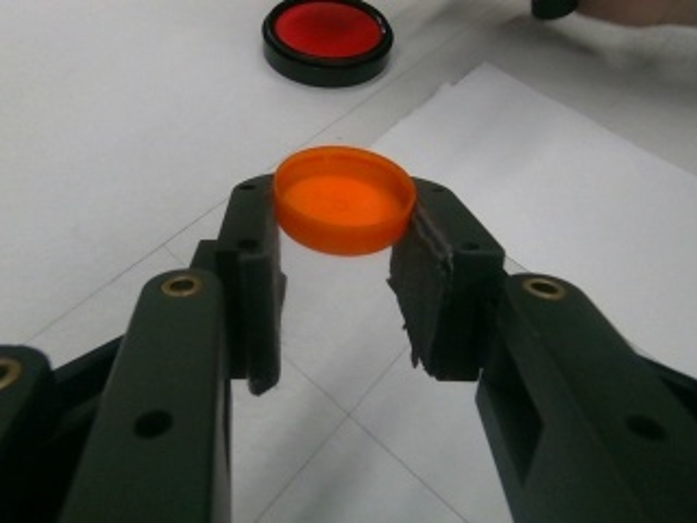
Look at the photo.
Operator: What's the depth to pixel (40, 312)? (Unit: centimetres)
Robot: 15 centimetres
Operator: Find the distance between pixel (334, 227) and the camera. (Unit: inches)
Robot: 4 inches
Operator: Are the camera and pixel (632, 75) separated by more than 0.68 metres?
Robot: no
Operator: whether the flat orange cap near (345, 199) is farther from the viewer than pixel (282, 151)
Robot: no
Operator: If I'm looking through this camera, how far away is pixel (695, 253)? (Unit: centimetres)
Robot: 21 centimetres
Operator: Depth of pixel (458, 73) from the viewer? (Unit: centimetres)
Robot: 26 centimetres
